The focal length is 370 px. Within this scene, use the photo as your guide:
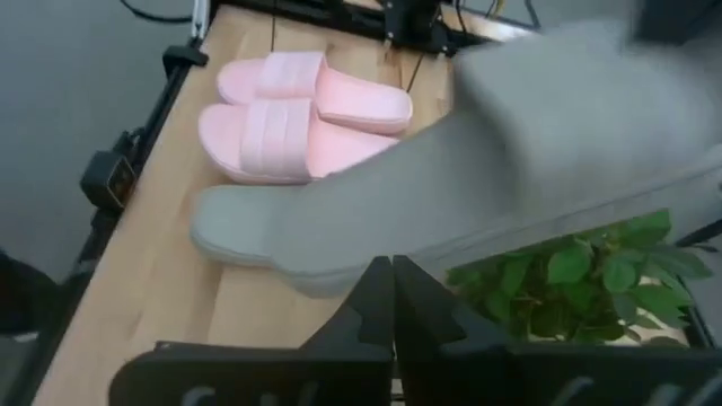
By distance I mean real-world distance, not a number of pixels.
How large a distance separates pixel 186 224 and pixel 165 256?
0.04 meters

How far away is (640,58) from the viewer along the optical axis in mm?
146

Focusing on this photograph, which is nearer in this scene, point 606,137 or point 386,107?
point 606,137

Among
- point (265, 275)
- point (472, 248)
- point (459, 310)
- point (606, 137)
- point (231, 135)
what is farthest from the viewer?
point (231, 135)

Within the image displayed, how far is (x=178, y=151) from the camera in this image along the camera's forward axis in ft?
1.53

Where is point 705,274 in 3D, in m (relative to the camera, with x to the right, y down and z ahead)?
(0.261, 0.051, 0.271)

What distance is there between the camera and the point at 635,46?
14.8 cm

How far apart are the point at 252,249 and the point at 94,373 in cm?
17.5

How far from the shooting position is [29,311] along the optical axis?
0.34m

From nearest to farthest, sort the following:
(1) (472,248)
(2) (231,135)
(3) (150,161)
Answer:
(1) (472,248) → (2) (231,135) → (3) (150,161)

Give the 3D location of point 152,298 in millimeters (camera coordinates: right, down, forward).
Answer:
(-207, 93, 365)

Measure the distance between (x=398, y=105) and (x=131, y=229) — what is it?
14.08 inches

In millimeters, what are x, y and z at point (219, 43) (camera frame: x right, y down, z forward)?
(-230, -269, 599)

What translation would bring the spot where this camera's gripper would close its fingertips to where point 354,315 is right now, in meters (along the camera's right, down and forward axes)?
(-0.011, 0.002, -0.041)

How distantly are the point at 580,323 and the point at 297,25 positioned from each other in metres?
0.64

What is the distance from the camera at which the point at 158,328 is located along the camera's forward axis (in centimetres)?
35.1

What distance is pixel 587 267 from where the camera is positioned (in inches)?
11.02

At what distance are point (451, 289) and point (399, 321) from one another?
34.4 centimetres

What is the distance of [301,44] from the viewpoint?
645 millimetres

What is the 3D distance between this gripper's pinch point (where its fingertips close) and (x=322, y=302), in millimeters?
263

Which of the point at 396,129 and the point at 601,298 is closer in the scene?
the point at 601,298

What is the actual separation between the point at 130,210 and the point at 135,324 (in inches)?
5.21

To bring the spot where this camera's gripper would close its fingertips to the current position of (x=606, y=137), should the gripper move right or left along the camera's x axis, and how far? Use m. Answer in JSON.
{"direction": "right", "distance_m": 0.086}

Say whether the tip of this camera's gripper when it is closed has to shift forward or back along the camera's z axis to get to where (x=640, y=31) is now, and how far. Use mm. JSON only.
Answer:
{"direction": "forward", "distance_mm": 39}

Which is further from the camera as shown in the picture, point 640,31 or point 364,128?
point 364,128

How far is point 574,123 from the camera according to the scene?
0.14 metres

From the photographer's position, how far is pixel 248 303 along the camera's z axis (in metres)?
0.34
